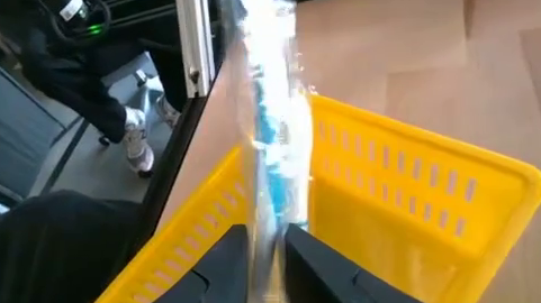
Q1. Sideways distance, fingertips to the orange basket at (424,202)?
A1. 71 mm right, approximately.

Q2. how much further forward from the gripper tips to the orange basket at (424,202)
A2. About 46 mm, forward only.

